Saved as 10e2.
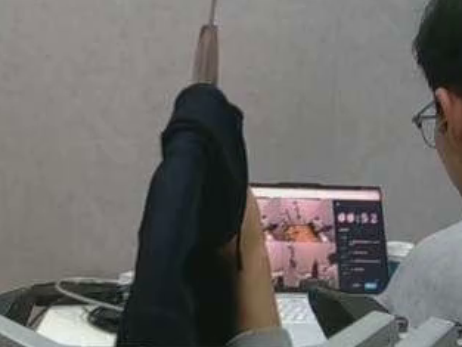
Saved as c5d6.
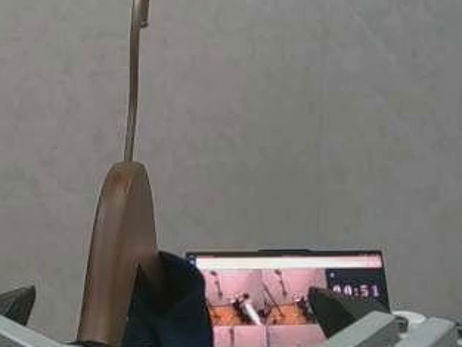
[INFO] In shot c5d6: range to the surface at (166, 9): 1.1 metres
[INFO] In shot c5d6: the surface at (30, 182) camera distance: 1.1 metres
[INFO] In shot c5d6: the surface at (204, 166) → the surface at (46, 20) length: 0.4 metres
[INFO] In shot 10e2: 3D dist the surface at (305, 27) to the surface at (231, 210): 1.1 metres
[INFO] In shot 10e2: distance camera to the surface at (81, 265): 1.4 metres
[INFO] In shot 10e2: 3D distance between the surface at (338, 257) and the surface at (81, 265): 0.6 metres
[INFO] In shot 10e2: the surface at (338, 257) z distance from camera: 1.2 metres
